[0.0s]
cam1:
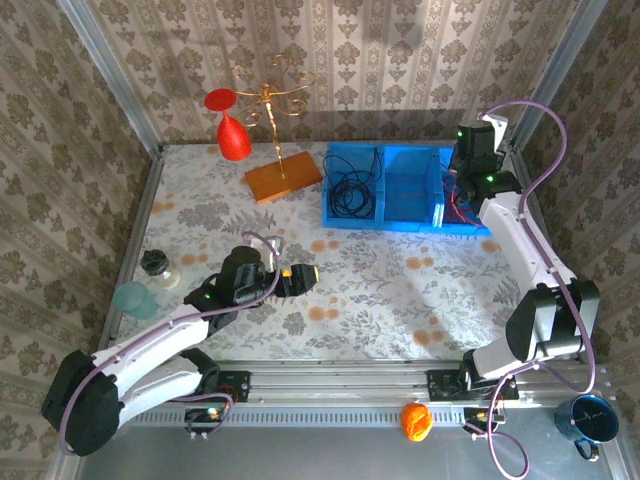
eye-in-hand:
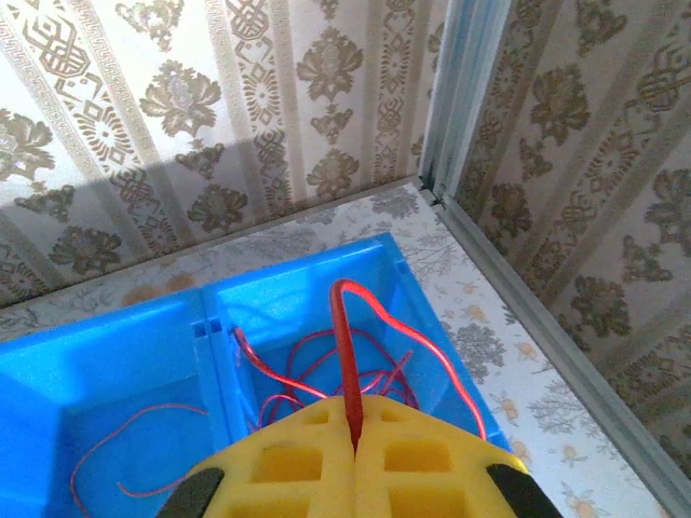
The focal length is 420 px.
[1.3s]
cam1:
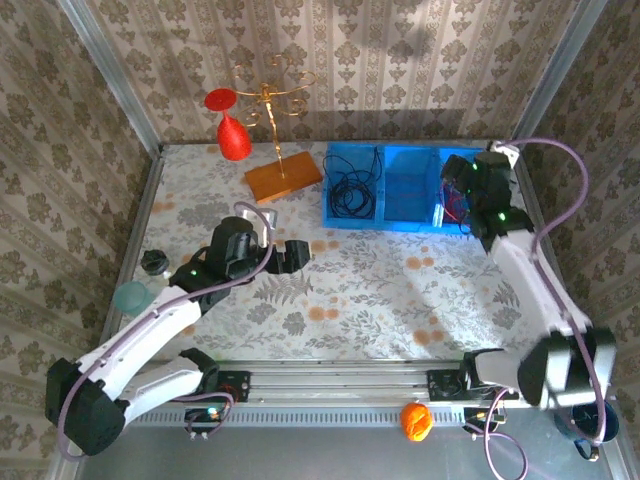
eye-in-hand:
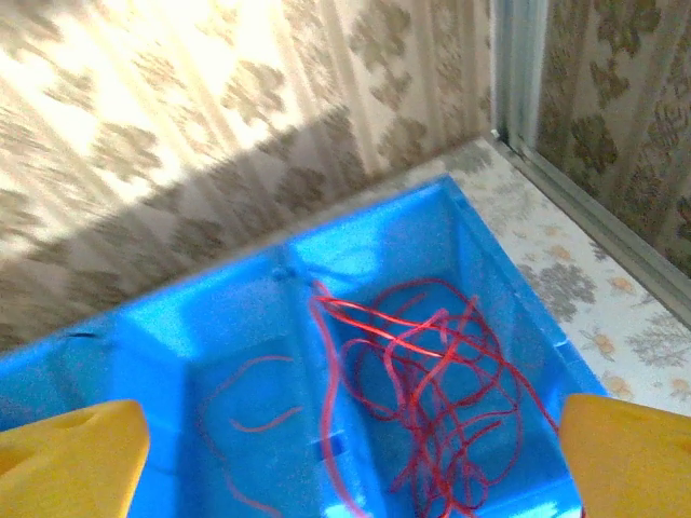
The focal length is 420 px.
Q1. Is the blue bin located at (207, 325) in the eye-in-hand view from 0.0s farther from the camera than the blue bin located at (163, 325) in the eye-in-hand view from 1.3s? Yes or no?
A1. no

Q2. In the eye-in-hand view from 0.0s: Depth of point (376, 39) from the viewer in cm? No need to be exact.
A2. 40

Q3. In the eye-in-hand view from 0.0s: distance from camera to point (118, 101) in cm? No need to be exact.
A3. 35

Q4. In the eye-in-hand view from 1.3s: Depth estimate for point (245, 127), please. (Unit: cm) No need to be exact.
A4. 44

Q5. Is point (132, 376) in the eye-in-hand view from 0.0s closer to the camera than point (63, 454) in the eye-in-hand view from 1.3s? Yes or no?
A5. no

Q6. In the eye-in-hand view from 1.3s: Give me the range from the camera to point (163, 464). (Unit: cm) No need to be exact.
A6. 32

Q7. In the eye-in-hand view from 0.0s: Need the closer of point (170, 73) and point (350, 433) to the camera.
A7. point (350, 433)

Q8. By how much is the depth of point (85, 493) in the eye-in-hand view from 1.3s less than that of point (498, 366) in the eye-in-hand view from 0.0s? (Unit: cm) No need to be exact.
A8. 32

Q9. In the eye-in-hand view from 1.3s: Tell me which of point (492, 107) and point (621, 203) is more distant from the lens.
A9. point (492, 107)

